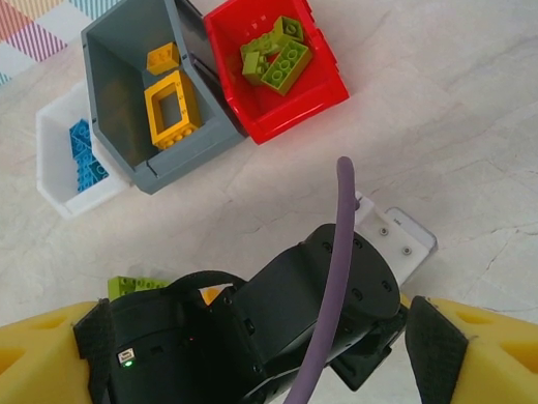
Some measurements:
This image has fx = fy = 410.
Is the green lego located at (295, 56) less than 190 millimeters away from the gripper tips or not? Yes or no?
No.
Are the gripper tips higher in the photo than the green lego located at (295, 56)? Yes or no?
No.
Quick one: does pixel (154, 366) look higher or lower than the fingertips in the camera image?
Lower.
